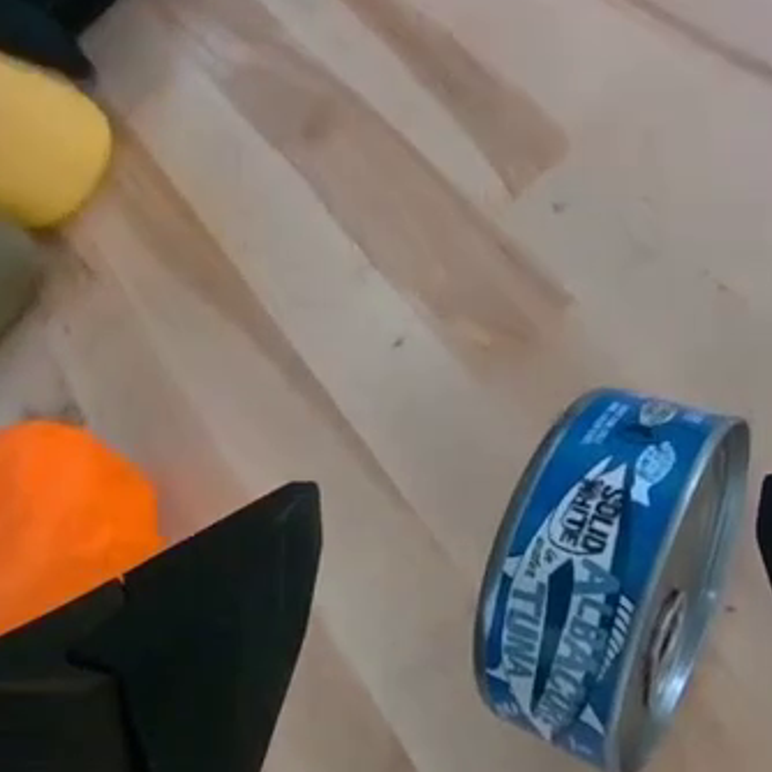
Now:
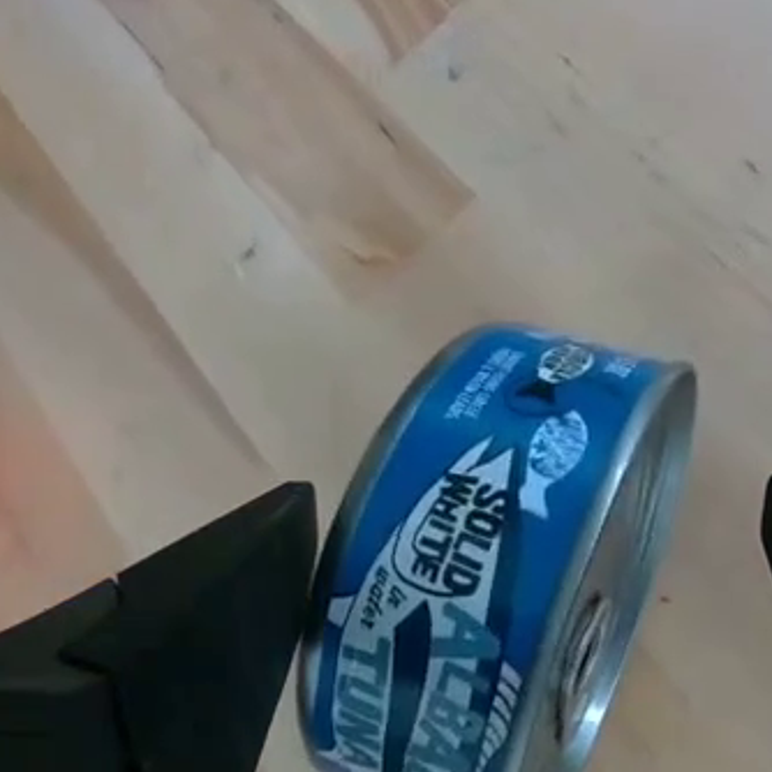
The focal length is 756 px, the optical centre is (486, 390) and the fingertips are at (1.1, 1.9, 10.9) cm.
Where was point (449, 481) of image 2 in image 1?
[585, 483]
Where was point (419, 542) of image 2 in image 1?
[565, 521]
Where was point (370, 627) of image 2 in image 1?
[532, 576]
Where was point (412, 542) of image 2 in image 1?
[561, 520]
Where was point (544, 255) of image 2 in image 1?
[629, 343]
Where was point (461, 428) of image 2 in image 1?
[591, 450]
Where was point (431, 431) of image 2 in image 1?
[572, 451]
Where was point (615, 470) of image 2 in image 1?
[692, 480]
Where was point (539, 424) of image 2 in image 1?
[643, 449]
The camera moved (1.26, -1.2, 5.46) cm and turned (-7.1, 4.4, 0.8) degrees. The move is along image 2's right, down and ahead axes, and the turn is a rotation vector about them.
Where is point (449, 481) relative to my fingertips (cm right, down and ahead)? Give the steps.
Same point in image 1: (585, 483)
Lens distortion: small
Corrected for the turn = (585, 483) rotated by (7.1, -4.4, -0.8) degrees = (526, 388)
Parallax in y = 388 - 481 = -93 px
Pixels from centre = 388 - 390 = -2 px
Depth = (focal length · move down - pixels from centre · move ahead) / parallax = (756 · (-1.2) - (-2) · 5.46) / (-93) = (-907.2 - (-10.92)) / (-93) = -896.28 / (-93) = 9.6 cm
Right of the camera = (x - centre x) · depth / focal length = (449 - 486) · 9.6 / 756 = -0.5 cm
Down from the camera = (y - centre y) · depth / focal length = (481 - 390) · 9.6 / 756 = 1.2 cm
Offset = (right, down, depth) - fingertips = (-0.5, 1.2, 9.6) - (1.1, 1.9, 10.9) = (-1.6, -0.7, -1.3) cm
Would closing now pinch that exact spot? maybe
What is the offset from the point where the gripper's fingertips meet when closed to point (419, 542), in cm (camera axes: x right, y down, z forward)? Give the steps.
Same point in image 1: (565, 521)
Lens distortion: small
Corrected for the turn = (565, 521) rotated by (7.1, -4.4, -0.8) degrees = (507, 425)
Parallax in y = 425 - 542 = -117 px
Pixels from centre = 425 - 390 = 35 px
Depth = (focal length · move down - pixels from centre · move ahead) / parallax = (756 · (-1.2) - 35 · 5.46) / (-117) = (-907.2 - 191.1) / (-117) = -1098.3 / (-117) = 9.4 cm
Right of the camera = (x - centre x) · depth / focal length = (419 - 486) · 9.4 / 756 = -0.8 cm
Down from the camera = (y - centre y) · depth / focal length = (542 - 390) · 9.4 / 756 = 1.9 cm
Offset = (right, down, depth) - fingertips = (-0.8, 1.9, 9.4) - (1.1, 1.9, 10.9) = (-1.9, 0.0, -1.5) cm
Would closing now pinch that exact spot? yes
